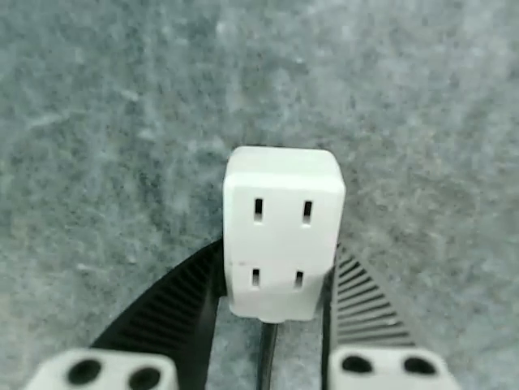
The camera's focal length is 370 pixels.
In reality, the white plastic outlet block at <284, 192> is 2.9cm wide.
The span of the white plastic outlet block at <284, 192> along its longest direction is 5.2cm.
As far as I can tell, the white plastic outlet block at <284, 192> is 8.8cm from the camera.
